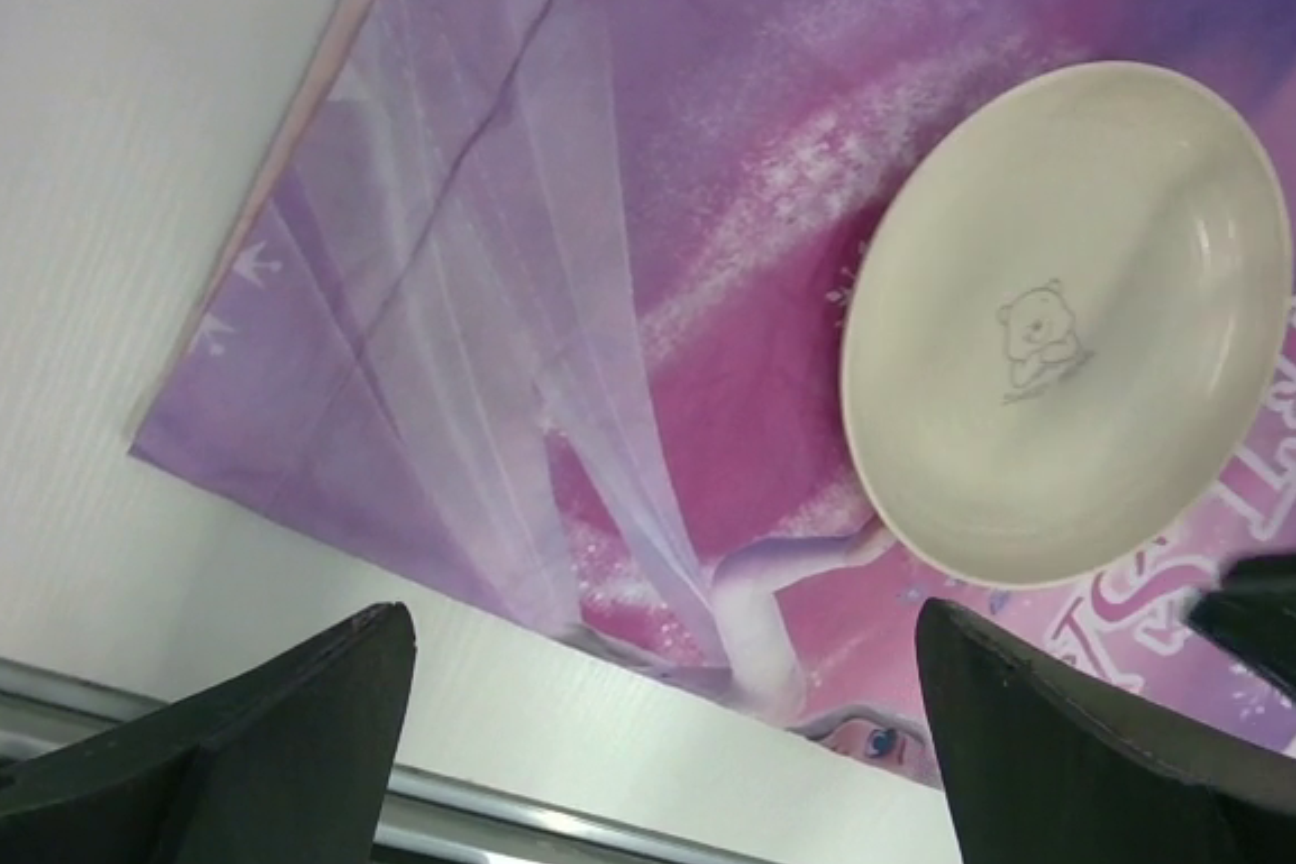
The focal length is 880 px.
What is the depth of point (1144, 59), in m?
0.329
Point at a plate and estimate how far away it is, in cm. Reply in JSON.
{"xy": [1065, 326], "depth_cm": 35.7}
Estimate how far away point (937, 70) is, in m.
0.309
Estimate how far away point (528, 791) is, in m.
0.375
